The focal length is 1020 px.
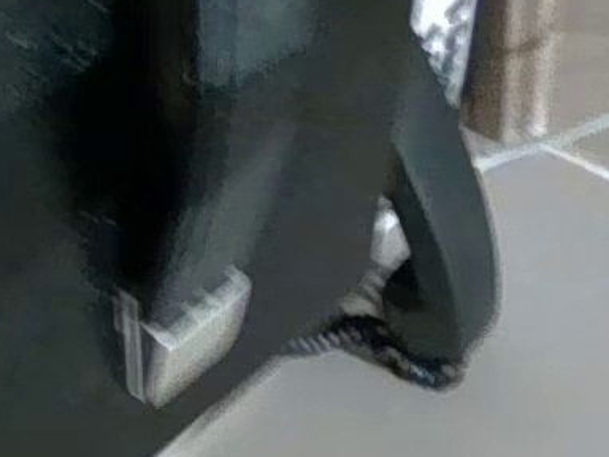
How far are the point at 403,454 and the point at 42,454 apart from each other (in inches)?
12.81

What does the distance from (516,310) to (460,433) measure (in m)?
0.075

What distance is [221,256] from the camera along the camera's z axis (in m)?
0.211

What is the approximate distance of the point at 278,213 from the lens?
0.234 m

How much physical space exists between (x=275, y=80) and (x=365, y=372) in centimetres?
36.7

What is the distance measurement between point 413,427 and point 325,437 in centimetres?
4.4

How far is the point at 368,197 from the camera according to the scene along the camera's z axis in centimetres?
27.8

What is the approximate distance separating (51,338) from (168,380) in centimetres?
3.9

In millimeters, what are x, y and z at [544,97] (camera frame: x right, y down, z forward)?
(126, -69, 560)

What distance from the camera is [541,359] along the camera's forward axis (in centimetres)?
52.2

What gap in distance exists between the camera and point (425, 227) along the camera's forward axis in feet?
1.359

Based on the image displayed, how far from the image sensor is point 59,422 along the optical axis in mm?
202

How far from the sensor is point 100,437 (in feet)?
0.713

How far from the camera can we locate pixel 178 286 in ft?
0.667

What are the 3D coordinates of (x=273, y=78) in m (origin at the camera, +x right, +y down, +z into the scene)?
(-0.006, -0.026, 0.180)

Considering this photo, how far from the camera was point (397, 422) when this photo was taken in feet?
1.686

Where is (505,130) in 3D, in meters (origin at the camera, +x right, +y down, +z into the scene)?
(0.109, -0.053, 0.577)
